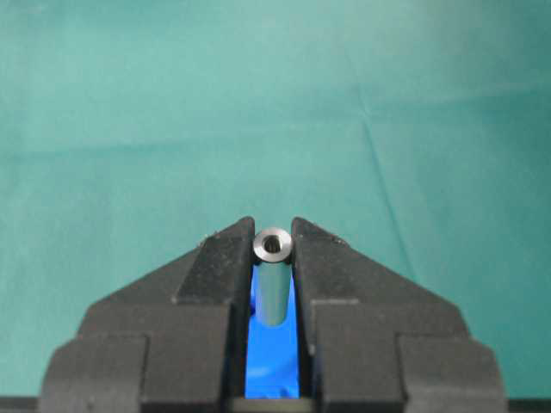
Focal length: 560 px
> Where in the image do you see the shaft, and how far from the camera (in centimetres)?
(274, 259), 13.8cm
